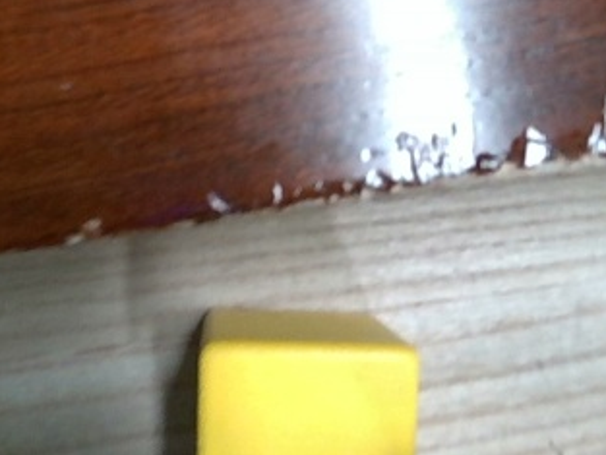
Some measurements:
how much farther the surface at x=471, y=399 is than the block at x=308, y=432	2.1 in
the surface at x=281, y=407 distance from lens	6.6 in
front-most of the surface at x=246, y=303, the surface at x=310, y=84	the surface at x=310, y=84
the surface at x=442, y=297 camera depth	8.7 in
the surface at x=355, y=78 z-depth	5.0 in
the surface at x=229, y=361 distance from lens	6.6 in
